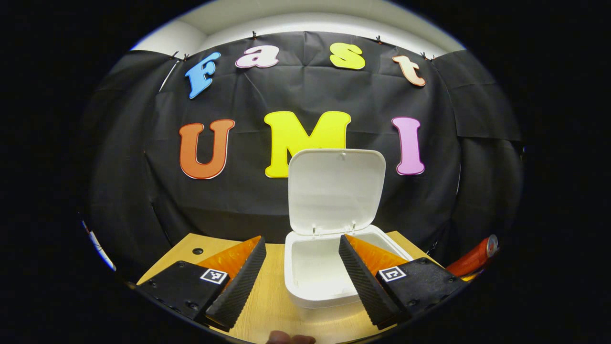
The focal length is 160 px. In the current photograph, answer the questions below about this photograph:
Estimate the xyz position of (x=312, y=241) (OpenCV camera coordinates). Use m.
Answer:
(0.021, 0.151, 0.272)

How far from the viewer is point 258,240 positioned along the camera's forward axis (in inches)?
5.10

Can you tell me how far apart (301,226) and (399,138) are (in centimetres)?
56.5

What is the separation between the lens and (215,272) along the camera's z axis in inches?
2.37

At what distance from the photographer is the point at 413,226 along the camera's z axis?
24.23 inches

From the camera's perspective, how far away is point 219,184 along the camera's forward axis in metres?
0.556

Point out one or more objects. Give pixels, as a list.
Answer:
- bin (330, 272)

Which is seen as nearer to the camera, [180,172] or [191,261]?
[191,261]

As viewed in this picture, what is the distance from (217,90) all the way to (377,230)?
0.822 meters

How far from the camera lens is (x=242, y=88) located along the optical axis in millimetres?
534

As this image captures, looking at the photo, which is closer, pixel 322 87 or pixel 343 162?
pixel 343 162

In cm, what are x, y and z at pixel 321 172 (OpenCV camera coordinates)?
(3.1, -0.1, 24.8)

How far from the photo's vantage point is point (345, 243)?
121 millimetres

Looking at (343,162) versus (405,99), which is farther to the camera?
(405,99)

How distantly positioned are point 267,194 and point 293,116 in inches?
14.06

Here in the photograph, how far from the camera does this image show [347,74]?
1.761ft

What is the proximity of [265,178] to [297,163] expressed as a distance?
1.175ft

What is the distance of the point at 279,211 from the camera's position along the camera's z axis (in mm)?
595
